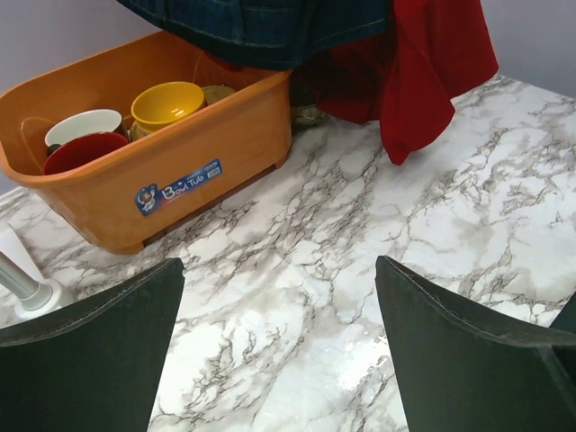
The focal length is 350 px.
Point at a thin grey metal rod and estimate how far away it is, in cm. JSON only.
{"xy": [16, 281], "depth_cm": 39.1}
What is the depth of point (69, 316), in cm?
8.4
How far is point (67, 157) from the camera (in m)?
0.44
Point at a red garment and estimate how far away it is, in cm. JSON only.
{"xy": [399, 76], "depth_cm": 45.5}
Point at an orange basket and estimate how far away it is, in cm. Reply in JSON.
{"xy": [186, 164], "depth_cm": 44.0}
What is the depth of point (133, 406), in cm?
10.5
